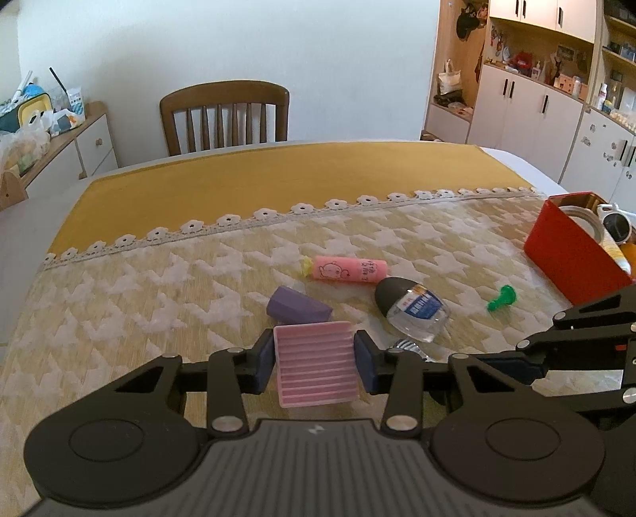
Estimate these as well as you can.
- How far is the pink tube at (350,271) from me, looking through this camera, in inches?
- 8.1 in
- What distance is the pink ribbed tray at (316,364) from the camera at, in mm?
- 142 mm
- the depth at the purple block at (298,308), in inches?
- 7.1 in
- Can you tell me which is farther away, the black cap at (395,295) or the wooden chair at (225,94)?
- the wooden chair
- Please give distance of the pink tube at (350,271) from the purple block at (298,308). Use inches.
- 1.9 in
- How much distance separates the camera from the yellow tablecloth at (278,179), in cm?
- 32.8 cm
